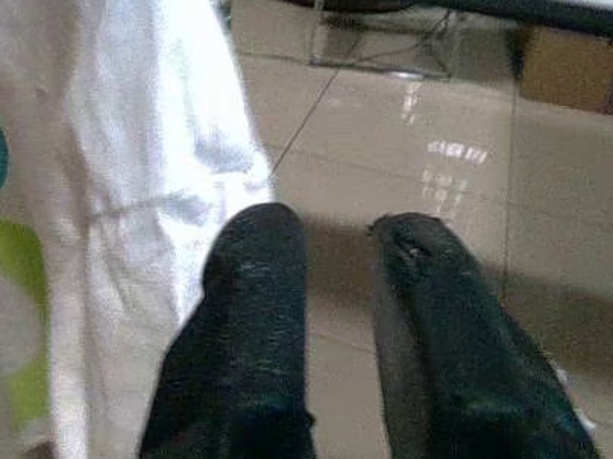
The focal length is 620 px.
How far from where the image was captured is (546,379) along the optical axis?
67 mm

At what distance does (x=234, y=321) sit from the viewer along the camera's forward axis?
0.067 meters

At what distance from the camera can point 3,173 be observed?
0.450 meters

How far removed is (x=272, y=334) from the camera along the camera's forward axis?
67 millimetres

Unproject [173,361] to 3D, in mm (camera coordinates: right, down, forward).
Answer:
(-15, 15, 71)

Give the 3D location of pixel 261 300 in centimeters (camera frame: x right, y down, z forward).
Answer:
(-0.5, 0.8, 7.0)

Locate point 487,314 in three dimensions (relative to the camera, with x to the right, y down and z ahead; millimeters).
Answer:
(20, 10, 70)

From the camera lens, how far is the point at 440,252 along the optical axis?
0.081m

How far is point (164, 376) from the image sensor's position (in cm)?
7.1

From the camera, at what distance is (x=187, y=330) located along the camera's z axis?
73mm

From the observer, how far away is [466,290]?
74mm

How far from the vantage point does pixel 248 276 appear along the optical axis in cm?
7.4
